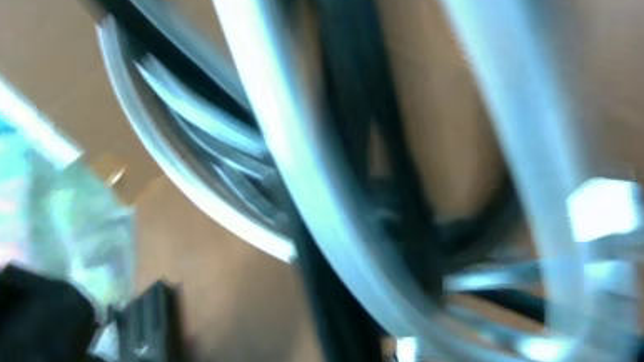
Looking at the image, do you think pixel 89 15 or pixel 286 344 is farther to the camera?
pixel 89 15

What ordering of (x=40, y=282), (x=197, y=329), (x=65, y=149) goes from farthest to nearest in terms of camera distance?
(x=65, y=149), (x=197, y=329), (x=40, y=282)

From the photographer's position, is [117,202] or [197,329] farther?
[117,202]

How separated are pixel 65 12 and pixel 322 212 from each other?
33.75 inches

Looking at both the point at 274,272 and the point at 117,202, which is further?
the point at 117,202

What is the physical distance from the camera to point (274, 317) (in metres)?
0.453

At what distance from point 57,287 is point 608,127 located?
0.398 metres

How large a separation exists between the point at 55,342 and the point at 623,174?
1.249ft

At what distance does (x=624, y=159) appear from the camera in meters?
0.348

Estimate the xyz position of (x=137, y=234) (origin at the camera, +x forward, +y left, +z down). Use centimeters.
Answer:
(79.5, 26.2, 7.8)

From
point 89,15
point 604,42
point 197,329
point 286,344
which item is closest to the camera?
point 286,344

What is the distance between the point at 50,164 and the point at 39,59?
6.52 inches

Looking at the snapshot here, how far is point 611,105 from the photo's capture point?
393 mm

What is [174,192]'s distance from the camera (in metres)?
0.827

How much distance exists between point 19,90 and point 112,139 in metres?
0.140

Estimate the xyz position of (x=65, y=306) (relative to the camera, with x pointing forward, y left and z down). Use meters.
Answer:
(0.363, 0.167, 0.083)

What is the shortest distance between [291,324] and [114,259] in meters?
0.636

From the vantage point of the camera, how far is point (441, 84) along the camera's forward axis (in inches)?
22.75

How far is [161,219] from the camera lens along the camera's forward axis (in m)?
0.778

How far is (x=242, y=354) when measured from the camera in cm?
44.4

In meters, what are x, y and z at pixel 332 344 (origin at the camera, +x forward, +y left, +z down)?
(0.074, -0.002, 0.023)

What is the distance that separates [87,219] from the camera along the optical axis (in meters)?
0.937

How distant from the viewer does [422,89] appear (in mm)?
597
